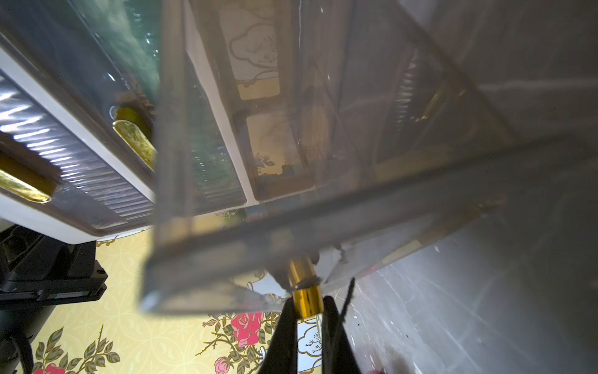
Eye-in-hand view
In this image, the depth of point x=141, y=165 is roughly 15.2 cm.
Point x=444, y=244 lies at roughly 8.9 cm from the camera.
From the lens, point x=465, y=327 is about 8.7 cm away.
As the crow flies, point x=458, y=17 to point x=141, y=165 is 19.0 cm.
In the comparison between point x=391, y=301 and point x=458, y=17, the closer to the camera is point x=458, y=17.
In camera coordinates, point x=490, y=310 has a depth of 7.4 cm.
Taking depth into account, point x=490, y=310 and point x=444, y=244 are 2.4 cm apart.
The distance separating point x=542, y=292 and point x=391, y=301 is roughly 10.0 cm.
